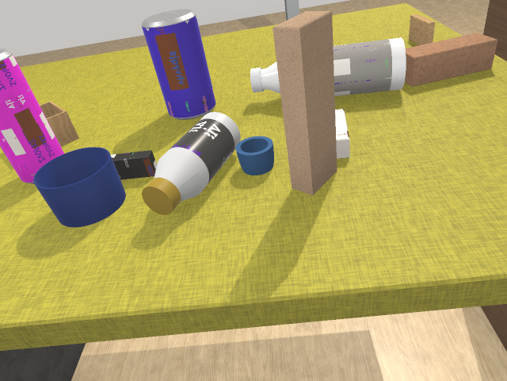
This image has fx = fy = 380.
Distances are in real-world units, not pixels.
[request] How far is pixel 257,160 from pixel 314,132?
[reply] About 73mm
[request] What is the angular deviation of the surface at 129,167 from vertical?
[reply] About 0 deg
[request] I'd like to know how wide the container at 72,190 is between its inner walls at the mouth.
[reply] About 66mm
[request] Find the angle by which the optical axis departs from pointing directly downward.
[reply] About 54 deg
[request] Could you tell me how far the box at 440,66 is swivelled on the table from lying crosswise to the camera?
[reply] About 10 deg
